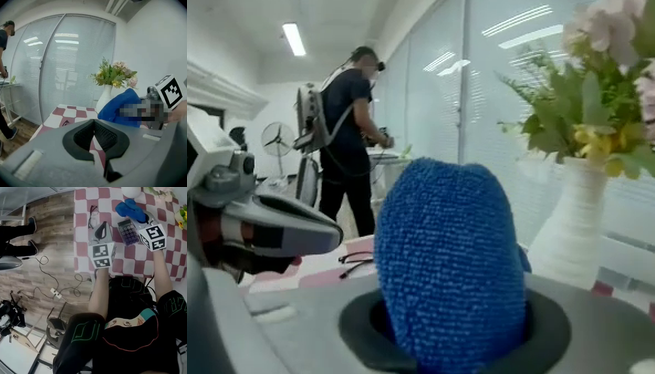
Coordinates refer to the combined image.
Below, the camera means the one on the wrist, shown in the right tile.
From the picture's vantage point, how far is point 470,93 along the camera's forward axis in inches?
34.51

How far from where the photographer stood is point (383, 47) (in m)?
2.40

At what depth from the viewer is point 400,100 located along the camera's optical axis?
6.193 ft

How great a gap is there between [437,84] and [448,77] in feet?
0.49

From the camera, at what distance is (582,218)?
0.398 ft

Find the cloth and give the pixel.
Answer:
(448,258)

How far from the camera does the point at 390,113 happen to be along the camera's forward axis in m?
2.25

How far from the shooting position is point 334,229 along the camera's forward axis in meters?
0.15

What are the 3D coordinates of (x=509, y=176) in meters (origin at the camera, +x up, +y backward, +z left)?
(0.049, -0.717, -0.419)

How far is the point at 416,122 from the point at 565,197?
5.099 feet

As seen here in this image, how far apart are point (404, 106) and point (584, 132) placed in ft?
6.31

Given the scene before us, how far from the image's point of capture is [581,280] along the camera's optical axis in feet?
0.38

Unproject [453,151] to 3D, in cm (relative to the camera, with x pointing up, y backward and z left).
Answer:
(24.4, -109.1, -21.2)

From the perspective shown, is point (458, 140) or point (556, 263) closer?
point (556, 263)

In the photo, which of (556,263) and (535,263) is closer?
(556,263)

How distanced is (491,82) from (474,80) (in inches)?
5.51

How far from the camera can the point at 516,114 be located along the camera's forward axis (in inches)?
24.87

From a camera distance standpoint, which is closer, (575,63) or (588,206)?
(575,63)
